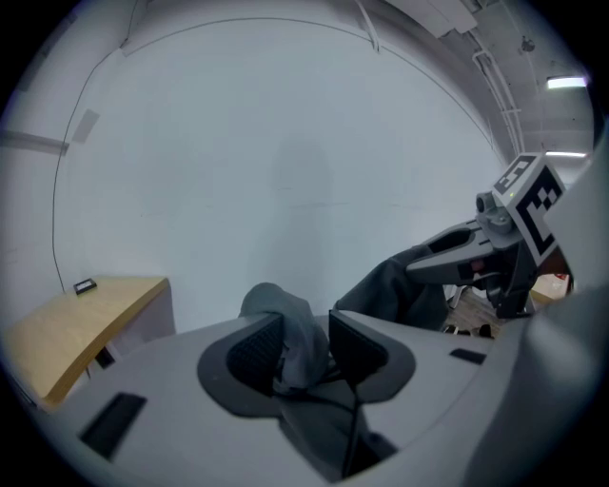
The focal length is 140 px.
(1) How far apart are the spot at x=194, y=313 and the spot at x=262, y=155 in real space, point to point, in meters?
Solution: That's roughly 0.765 metres.
(2) So how far away from us is the spot at x=422, y=276 in this picture, in meters?
Solution: Estimated at 0.126 metres.
(3) Give the depth of the spot at x=236, y=255 relative to the camera. Use meters.
Solution: 0.548 metres or so.
